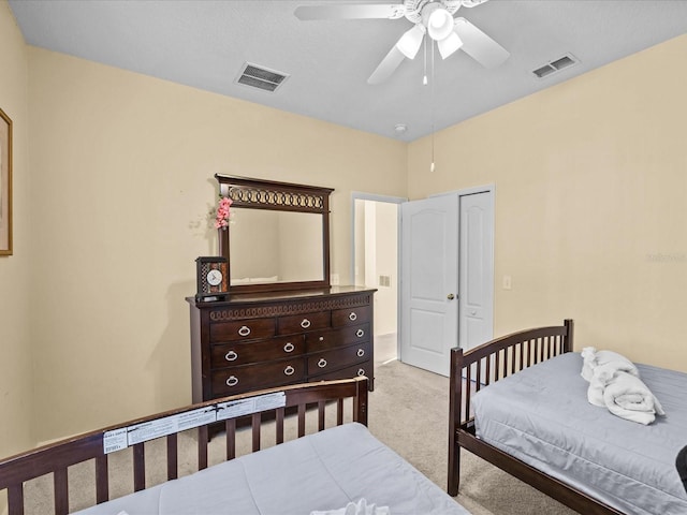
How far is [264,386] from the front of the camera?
269cm

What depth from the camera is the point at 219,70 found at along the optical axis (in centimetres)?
265

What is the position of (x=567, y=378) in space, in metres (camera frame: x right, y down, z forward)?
(1.32, 0.71, 2.01)

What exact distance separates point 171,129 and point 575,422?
335 centimetres

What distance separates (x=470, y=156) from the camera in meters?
3.63

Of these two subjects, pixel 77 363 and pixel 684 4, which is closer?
pixel 684 4

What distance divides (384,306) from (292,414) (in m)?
2.96

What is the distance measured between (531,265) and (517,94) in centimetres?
157

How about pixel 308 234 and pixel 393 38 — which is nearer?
pixel 393 38

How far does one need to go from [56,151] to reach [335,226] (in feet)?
7.90

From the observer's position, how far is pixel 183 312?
114 inches

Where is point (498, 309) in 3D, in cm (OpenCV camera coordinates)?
(156, 52, 342)

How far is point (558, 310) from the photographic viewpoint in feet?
9.79

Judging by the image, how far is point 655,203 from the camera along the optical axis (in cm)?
243

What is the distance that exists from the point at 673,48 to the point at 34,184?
4478 mm

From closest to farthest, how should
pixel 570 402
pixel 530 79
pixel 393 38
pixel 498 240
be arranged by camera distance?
pixel 570 402 → pixel 393 38 → pixel 530 79 → pixel 498 240

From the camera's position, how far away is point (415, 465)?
2236 mm

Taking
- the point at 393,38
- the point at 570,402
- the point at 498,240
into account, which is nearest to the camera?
the point at 570,402

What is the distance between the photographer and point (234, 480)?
1.14 m

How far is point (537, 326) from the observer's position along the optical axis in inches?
124

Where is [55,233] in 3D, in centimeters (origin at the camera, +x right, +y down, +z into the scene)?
(-204, -17, 241)

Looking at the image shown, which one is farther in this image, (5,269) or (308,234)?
(308,234)

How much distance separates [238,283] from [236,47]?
186 centimetres
